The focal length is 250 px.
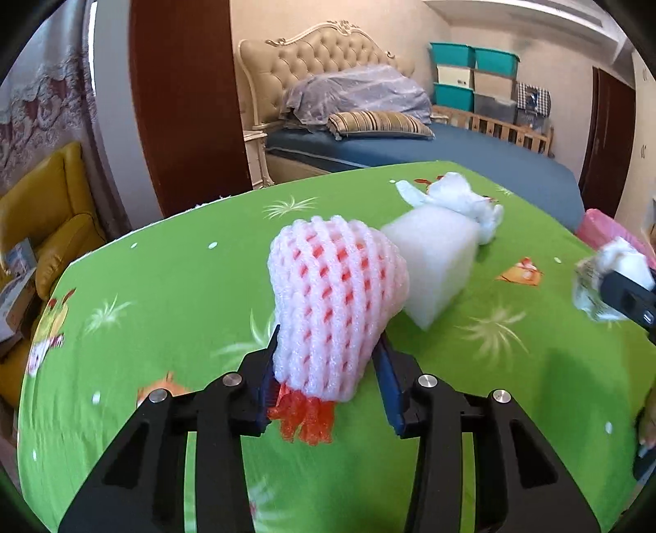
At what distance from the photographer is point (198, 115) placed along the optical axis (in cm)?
47.5

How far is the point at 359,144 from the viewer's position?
3.611 feet

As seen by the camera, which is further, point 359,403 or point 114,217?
point 114,217

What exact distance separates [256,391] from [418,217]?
14.4 centimetres

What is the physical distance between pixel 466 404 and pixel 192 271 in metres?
0.249

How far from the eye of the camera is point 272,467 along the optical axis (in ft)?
0.336

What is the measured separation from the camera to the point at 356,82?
54.41 inches

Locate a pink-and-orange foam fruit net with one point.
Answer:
(336,304)

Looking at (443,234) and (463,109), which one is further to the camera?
(463,109)

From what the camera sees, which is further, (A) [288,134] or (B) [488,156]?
(A) [288,134]

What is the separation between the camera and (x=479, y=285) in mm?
195

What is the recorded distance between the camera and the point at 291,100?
4.401 feet

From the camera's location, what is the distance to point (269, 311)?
18.7 centimetres

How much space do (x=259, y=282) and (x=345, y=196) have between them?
182mm

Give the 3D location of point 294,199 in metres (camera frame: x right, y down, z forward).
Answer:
(-0.048, -0.098, 0.333)

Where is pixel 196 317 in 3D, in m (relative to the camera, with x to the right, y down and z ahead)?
(-0.108, 0.038, 0.184)

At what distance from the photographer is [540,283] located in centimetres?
18.9

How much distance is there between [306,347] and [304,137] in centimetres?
152.4
